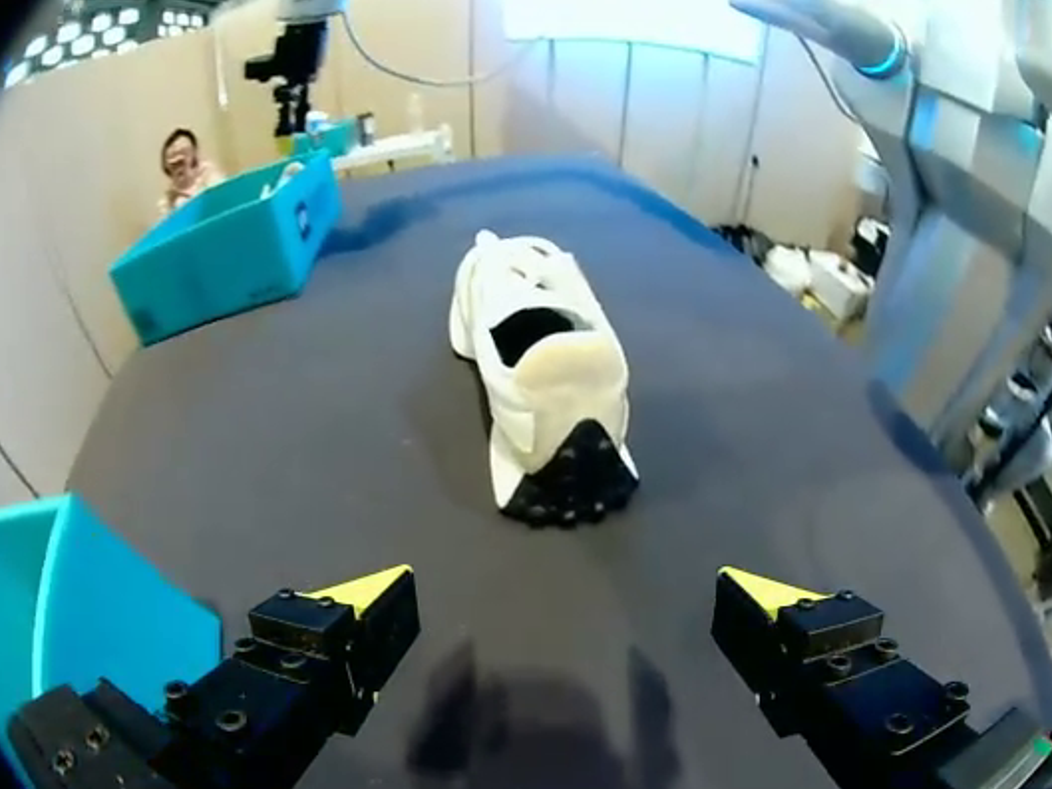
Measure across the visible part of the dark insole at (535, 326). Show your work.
Real span ≈ 4.3 cm
Endpoints: (497, 349), (561, 312)
Apparent span = √((561 - 497)² + (349 - 312)²) = 74 px
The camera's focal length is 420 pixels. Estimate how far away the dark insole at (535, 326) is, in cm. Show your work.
Depth = focal length × real span / apparent span = 420 × 4.3 / 74 = 24.4 cm
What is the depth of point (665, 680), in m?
0.191
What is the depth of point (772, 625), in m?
0.073
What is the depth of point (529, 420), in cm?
20.9
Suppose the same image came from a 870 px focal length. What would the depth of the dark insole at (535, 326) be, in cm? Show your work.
Depth = focal length × real span / apparent span = 870 × 4.3 / 74 = 50.6 cm
